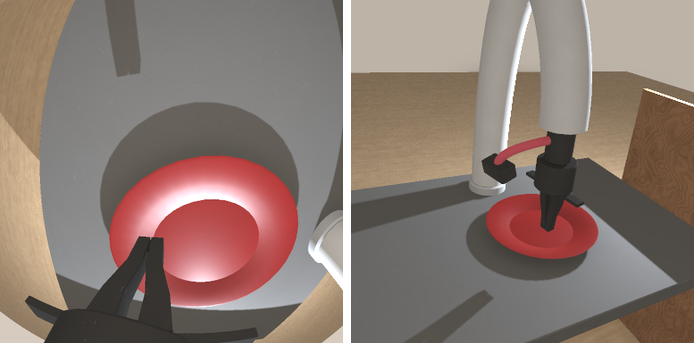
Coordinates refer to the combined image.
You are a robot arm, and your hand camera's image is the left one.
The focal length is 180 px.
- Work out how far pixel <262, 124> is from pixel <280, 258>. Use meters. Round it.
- About 0.18 m.
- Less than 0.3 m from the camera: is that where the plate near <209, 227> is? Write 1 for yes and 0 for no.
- 1
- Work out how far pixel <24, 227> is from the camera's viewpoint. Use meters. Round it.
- About 1.02 m.
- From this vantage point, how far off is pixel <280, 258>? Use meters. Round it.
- About 0.19 m.
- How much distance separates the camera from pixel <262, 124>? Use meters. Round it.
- About 0.17 m.
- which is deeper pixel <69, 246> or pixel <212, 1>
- Pixel <69, 246>.
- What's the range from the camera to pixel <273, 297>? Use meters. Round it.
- About 0.24 m.
